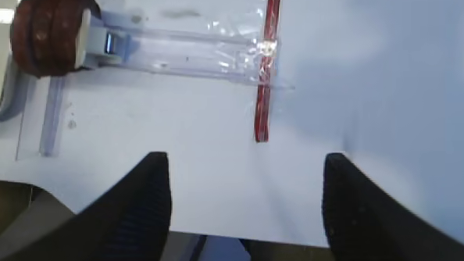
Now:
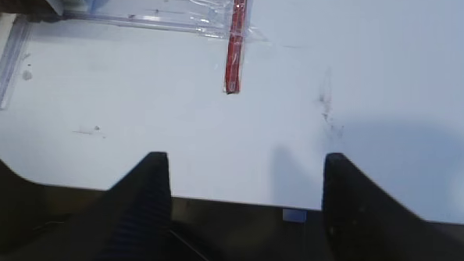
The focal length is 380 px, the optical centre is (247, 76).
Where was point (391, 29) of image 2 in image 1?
[419, 76]
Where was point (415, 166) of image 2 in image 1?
[427, 214]
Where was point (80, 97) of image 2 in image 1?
[122, 146]
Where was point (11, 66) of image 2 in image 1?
[56, 116]
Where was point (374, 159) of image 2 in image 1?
hidden
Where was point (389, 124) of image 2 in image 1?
[407, 175]
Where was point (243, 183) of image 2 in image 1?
[271, 228]
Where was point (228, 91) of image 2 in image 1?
[257, 141]
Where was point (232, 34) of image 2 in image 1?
[261, 83]
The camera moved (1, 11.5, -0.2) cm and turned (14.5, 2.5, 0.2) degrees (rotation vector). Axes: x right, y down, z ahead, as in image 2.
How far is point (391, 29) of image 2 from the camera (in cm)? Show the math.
In image 1: (419, 76)
Lens distortion: small
Without the rotation = (419, 76) rotated by (-14.5, -2.5, -0.2) degrees = (405, 173)
Parallax in y = 173 - 29 = 144 px
Pixels from centre = 173 - 76 = 97 px
Depth = (focal length · move down - pixels from centre · move ahead) / parallax = (380 · 11.5 - 97 · (-0.2)) / 144 = (4370 - (-19.4)) / 144 = 4389.4 / 144 = 30.5 cm
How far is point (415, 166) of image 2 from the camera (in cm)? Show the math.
In image 1: (427, 214)
Lens distortion: small
Without the rotation = (427, 214) rotated by (-14.5, -2.5, -0.2) degrees = (431, 331)
Parallax in y = 331 - 166 = 165 px
Pixels from centre = 331 - 76 = 255 px
Depth = (focal length · move down - pixels from centre · move ahead) / parallax = (380 · 11.5 - 255 · (-0.2)) / 165 = (4370 - (-51)) / 165 = 4421 / 165 = 26.8 cm
